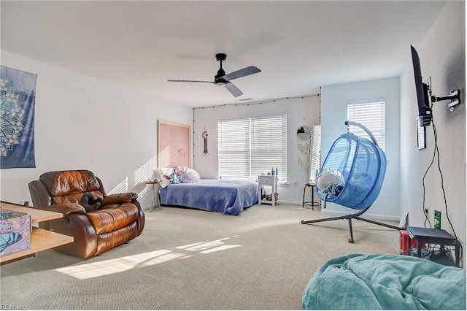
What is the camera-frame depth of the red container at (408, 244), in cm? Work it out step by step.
Edges: (405, 230), (405, 255)
Actual size across the line of sight: about 25.4 cm
Size in the image = 255 - 230 = 25 px
Focal length: about 240 px
Depth = focal length * actual size / size in the image = 240 * 25.4 / 25 = 243.8 cm
